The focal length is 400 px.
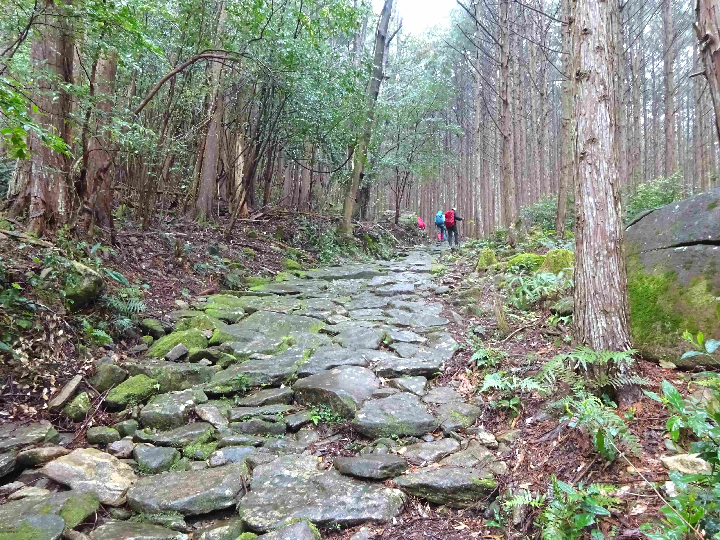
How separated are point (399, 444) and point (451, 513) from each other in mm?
750

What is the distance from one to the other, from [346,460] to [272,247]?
8.76 meters

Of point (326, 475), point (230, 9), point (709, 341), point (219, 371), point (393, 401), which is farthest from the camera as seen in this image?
point (230, 9)

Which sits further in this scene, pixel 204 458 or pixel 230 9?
pixel 230 9

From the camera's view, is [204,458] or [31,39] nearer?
[204,458]

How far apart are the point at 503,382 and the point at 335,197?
19.6 metres

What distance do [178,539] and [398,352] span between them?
2954 millimetres

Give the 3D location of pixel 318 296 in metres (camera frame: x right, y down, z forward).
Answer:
(-0.76, 0.50, 7.49)

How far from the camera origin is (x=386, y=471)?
2.71 metres

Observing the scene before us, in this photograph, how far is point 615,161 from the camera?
310cm

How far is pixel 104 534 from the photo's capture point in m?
2.25

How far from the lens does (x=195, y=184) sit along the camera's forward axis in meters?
11.0

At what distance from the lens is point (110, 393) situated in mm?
3666

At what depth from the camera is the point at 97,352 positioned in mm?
4176

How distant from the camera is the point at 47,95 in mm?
4895

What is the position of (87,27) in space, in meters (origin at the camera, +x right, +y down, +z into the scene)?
(-3.05, -2.71, 4.52)

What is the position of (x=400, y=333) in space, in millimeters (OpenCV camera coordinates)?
(533, 841, 5359)

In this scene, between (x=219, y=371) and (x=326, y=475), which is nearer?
(x=326, y=475)

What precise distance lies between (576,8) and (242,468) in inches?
174

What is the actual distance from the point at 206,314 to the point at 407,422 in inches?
143

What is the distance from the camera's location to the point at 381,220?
21844 mm

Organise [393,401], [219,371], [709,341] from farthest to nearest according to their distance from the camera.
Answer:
[219,371] → [393,401] → [709,341]

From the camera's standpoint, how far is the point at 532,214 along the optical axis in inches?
589
